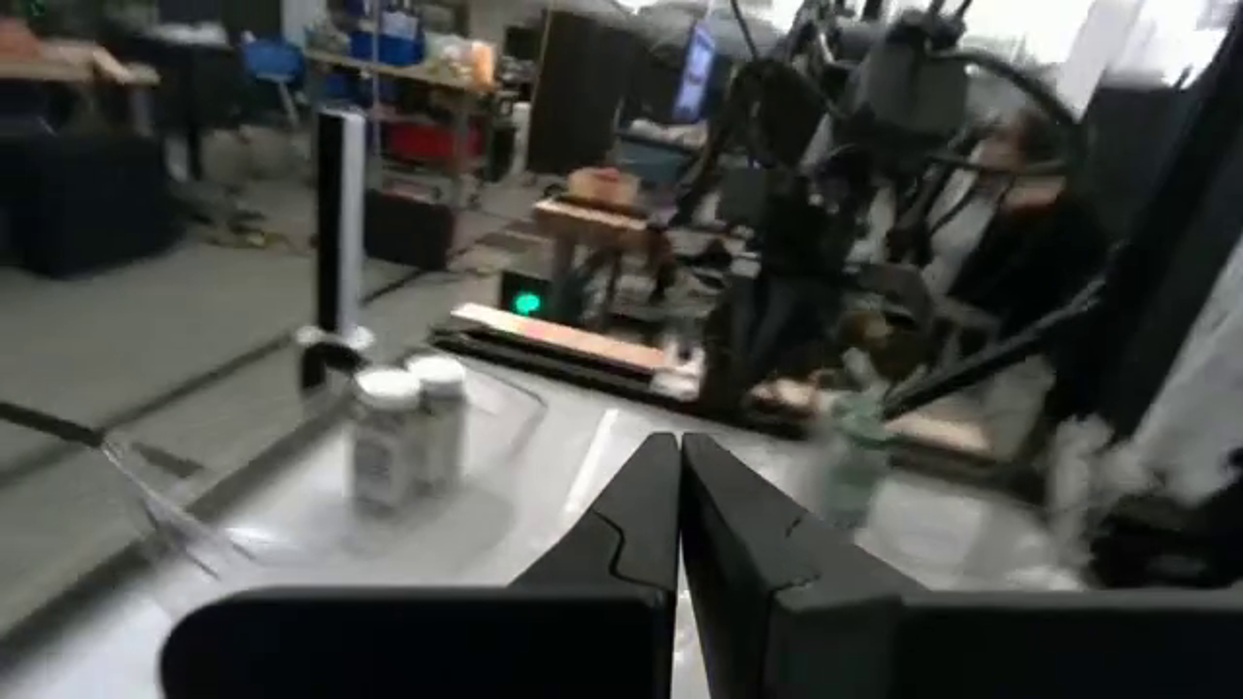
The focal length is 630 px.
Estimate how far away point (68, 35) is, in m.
3.269
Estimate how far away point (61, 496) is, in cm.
170.5
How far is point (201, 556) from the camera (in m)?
0.446
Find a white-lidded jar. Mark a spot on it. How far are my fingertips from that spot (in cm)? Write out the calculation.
Where the fingertips would meet: pixel (684, 465), depth ≈ 11.0 cm
White-lidded jar: pixel (437, 371), depth ≈ 52.6 cm
Forward = object depth - fingertip depth = 52.6 - 11.0 = 41.6 cm
Right of the fingertips ≈ -16.7 cm
Down from the fingertips ≈ -0.5 cm
Distance = sqrt(forward^2 + right^2 + down^2) = sqrt(41.6^2 + (-16.7)^2 + (-0.5)^2) = 44.8 cm
